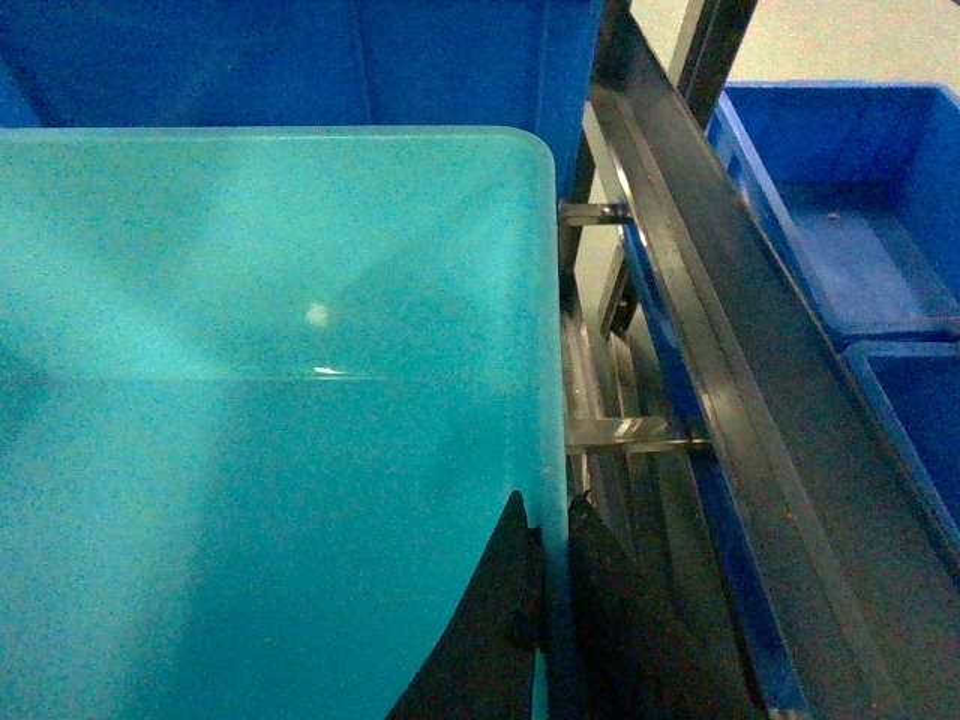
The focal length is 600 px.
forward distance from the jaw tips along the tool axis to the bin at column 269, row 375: 118 mm
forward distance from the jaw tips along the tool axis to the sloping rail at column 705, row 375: 219 mm
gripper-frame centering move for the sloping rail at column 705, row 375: 107 mm right and 105 mm down
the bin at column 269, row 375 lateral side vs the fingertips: Left
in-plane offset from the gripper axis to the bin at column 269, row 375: 96 mm left and 46 mm down
